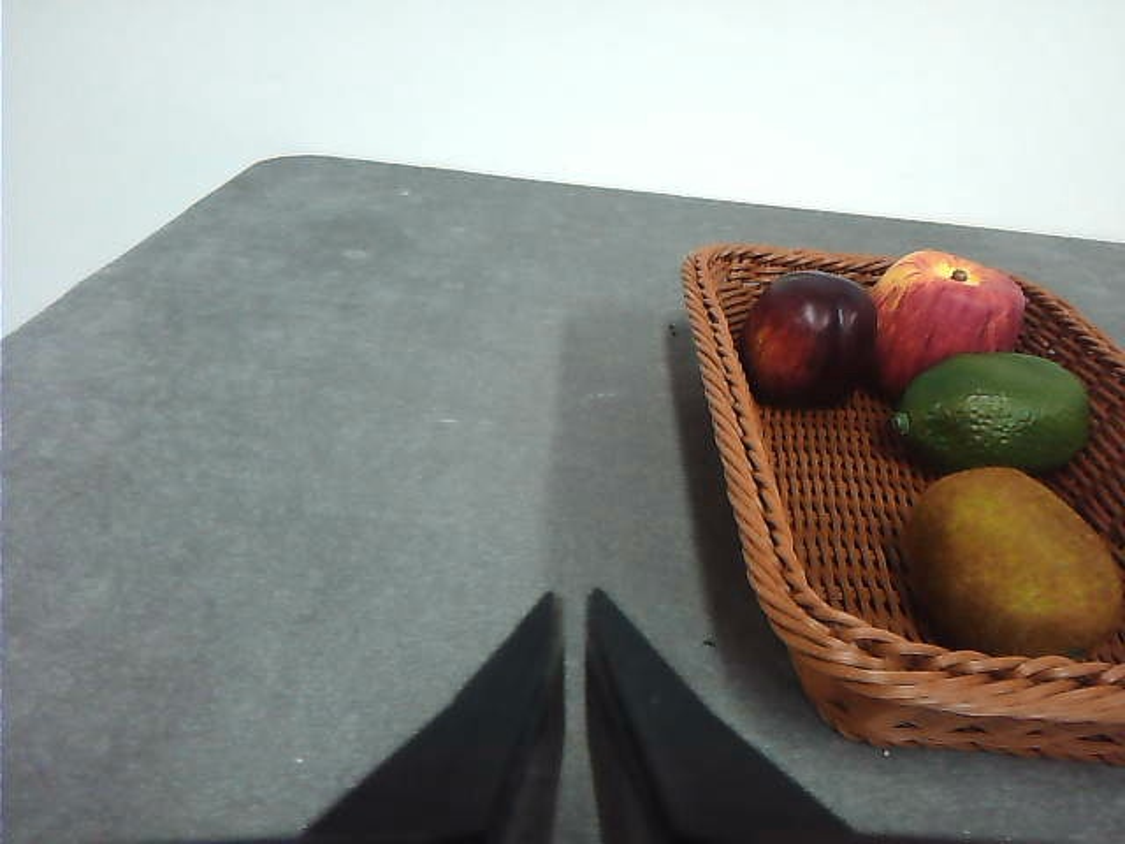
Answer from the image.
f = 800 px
Of the two, the golden fruit and the dark purple fruit at (809, 336), which one is farther back? the dark purple fruit
teleop here, will the dark purple fruit at (809, 336) fit between the pads at 1.7 inches open? no
The green fruit at (994, 410) — depth? approximately 12.7 inches
The golden fruit at (1011, 560) to the dark purple fruit at (809, 336), how far? approximately 5.7 inches
